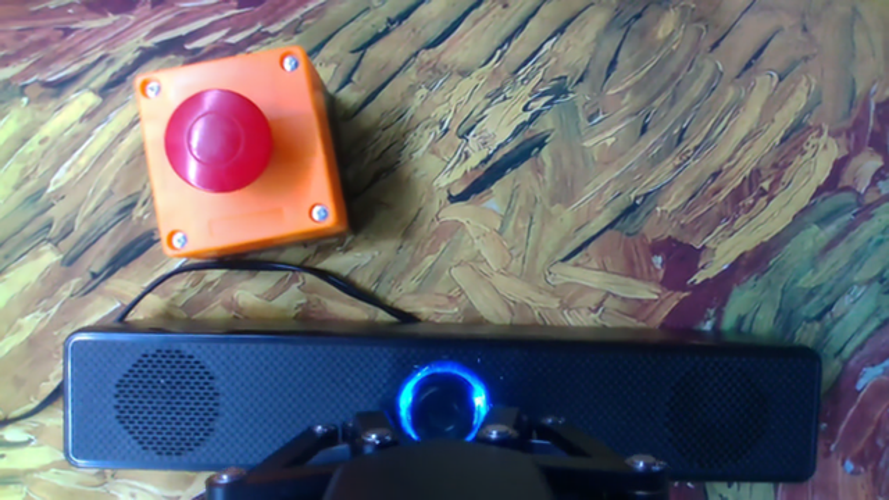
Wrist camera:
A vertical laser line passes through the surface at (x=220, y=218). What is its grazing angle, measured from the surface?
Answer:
about 85 deg
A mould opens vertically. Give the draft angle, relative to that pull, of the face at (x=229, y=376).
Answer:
about 88 deg
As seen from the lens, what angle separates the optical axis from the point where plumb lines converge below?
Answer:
about 2 deg
